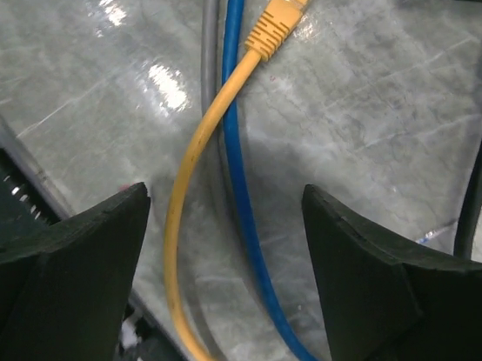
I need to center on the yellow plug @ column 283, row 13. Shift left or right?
right
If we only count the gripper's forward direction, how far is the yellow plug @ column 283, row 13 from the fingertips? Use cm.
3.9 centimeters
